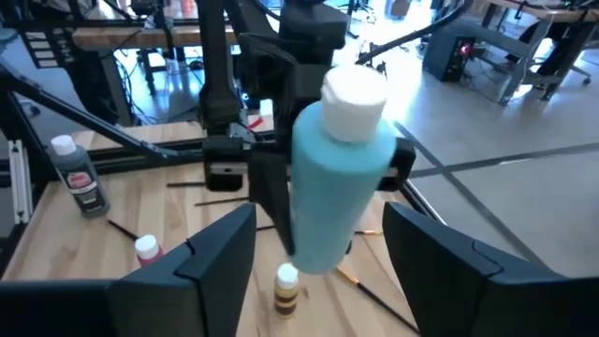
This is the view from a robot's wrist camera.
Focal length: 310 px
Side of the red bottle at <148, 249> with respect to the end effector: left or right?
left
For the fingers to point straight at the teal bottle at <343, 139>, how much horizontal and vertical travel is needed, in centimeters? Use signs: + is right and up.
[0.9, 2.0]
In the direction the gripper is pointing, how far off is the red bottle at <148, 249>, in centimeters?
24.9
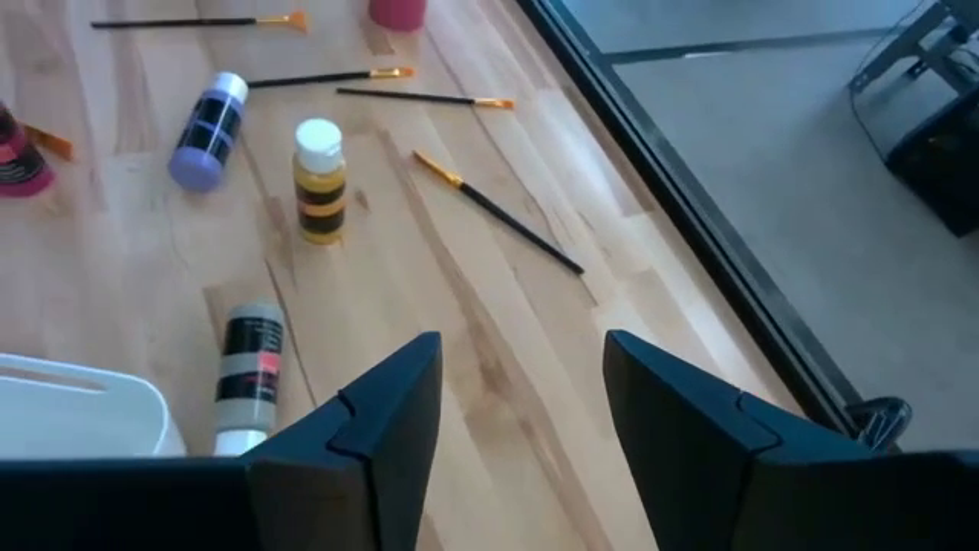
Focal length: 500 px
Side of the red bottle at <28, 167> with respect to the end effector: left or right?
left
For the fingers to point straight at the yellow bottle at <317, 163>, how much horizontal and vertical travel is needed, in centimeters? Use signs: + is right and up.
[-11.5, 1.1]
In the direction the gripper is pointing, how far off is the dark-handled paintbrush at <450, 176>, in centimeters?
33.8
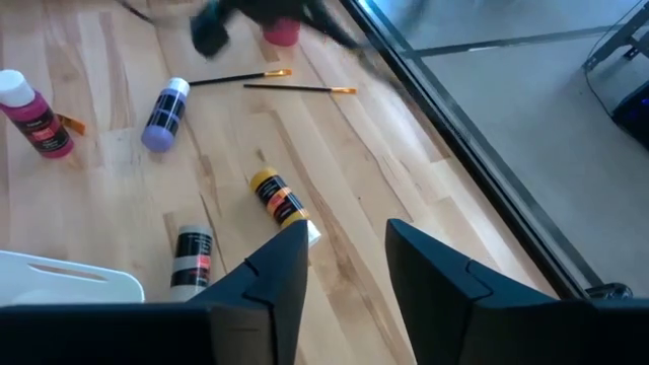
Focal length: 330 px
Side of the thin black paintbrush at <280, 72> with respect to the end effector: left or right?
left
In the direction the gripper is pointing, how far off is the thin black paintbrush at <280, 72>, in centimeters?
43.6
